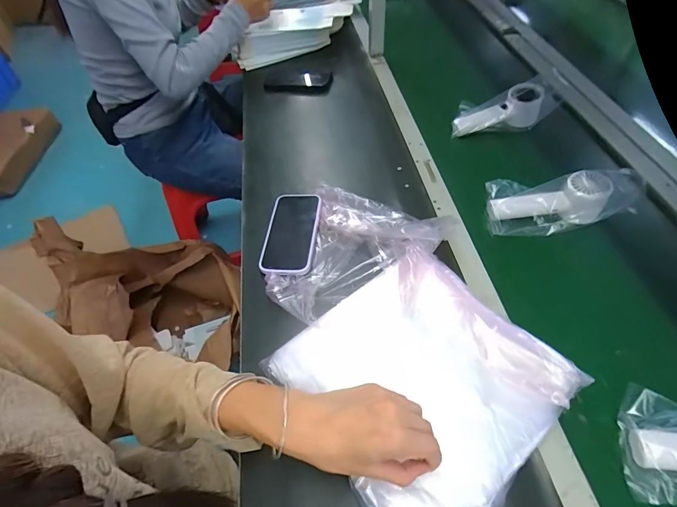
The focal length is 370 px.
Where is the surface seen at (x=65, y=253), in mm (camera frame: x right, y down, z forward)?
(-974, -1, 1311)

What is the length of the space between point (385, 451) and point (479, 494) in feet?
0.403

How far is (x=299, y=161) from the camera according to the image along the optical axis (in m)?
0.671

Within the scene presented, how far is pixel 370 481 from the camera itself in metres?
0.348

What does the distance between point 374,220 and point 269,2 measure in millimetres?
648

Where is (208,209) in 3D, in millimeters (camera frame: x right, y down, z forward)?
(-555, -190, 1573)

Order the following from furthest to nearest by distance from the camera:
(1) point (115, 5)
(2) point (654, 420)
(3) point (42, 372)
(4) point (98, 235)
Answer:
1. (4) point (98, 235)
2. (1) point (115, 5)
3. (2) point (654, 420)
4. (3) point (42, 372)

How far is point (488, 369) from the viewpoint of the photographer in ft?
1.282

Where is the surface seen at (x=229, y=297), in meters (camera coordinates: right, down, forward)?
(-0.362, 0.148, 1.226)

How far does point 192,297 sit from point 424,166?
93.6 cm

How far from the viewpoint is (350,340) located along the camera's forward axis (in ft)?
1.405

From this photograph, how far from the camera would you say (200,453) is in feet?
1.709

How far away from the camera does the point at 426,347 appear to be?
1.302 feet

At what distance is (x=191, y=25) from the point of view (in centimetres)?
94.0

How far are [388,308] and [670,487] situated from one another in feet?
0.971

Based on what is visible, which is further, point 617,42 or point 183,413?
point 617,42

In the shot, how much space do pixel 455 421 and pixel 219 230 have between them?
1.432 meters

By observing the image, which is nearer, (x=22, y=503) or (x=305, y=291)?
(x=22, y=503)

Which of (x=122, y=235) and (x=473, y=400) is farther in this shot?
(x=122, y=235)

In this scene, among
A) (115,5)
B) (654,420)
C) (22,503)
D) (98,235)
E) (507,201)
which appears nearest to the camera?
(22,503)

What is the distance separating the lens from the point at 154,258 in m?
1.181

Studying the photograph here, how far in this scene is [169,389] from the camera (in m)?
0.342

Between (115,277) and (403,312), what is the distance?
1.174 meters
